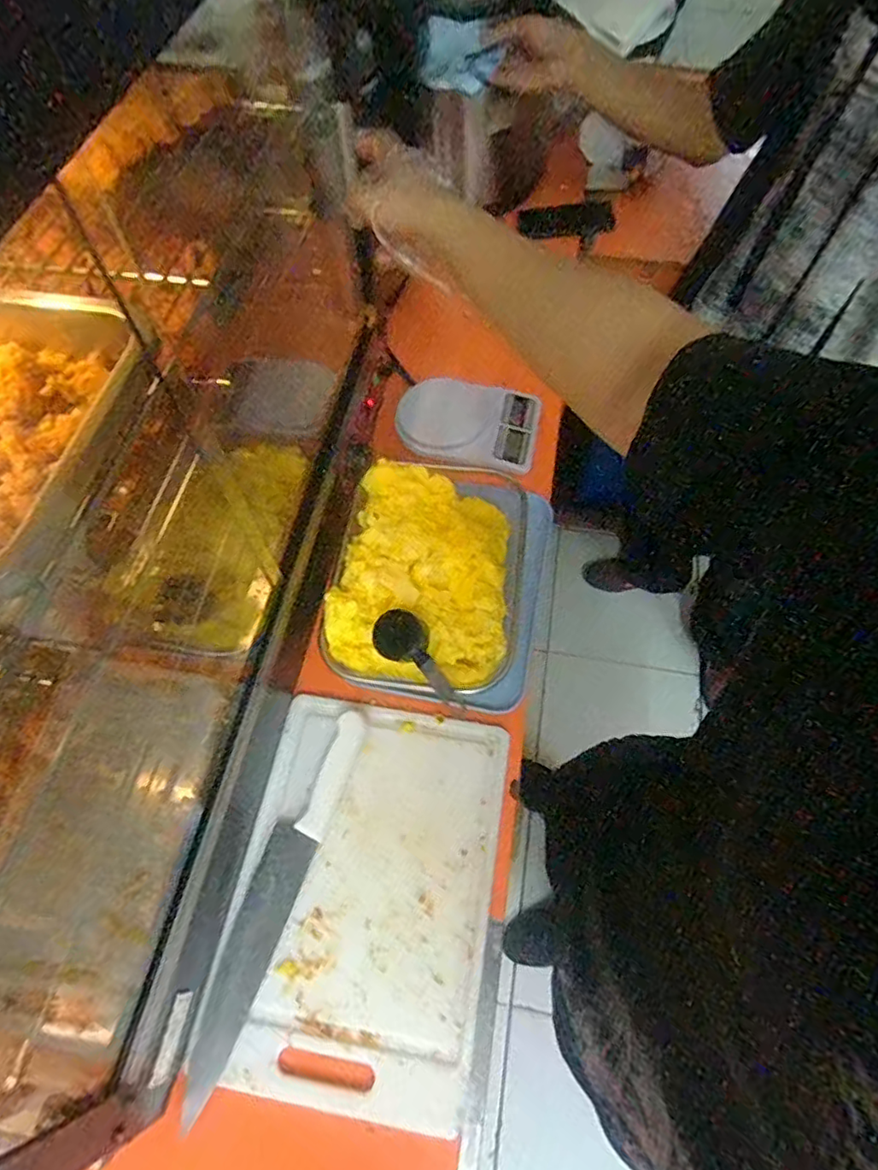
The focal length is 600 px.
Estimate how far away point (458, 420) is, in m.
0.838
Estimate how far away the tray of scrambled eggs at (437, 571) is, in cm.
71.7
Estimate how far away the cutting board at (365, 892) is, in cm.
58.9
